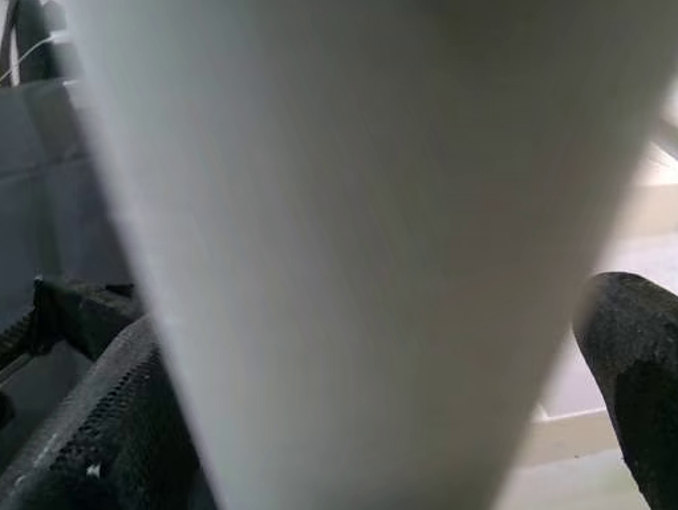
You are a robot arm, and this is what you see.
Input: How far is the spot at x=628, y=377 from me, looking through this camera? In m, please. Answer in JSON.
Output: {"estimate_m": 0.076}
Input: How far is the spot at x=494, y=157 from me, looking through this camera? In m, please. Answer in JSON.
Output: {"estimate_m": 0.046}
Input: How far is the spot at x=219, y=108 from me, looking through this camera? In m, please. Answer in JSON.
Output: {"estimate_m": 0.049}
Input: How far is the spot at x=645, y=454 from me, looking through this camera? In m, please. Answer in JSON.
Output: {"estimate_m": 0.073}
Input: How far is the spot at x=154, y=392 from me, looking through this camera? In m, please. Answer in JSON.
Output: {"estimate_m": 0.069}
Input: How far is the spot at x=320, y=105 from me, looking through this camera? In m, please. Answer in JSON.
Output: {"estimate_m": 0.046}
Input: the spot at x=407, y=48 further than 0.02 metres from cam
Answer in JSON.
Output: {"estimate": true}
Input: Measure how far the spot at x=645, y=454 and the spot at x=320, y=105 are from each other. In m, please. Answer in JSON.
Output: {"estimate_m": 0.065}
